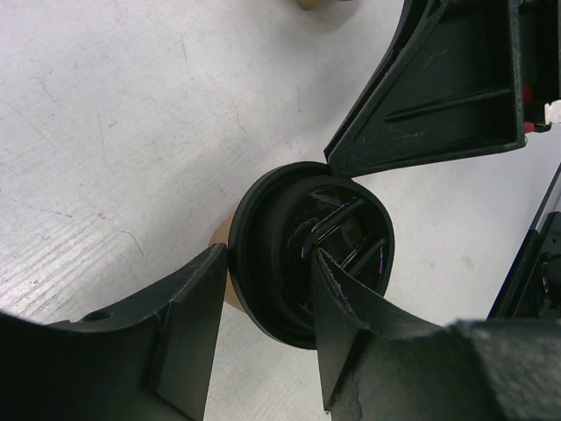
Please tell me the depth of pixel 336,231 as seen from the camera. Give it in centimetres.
around 16.3 centimetres

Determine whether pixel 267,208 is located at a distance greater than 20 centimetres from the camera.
no

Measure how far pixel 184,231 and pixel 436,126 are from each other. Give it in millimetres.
around 163 millimetres

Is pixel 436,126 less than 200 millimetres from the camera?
yes

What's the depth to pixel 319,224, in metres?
around 0.157 metres

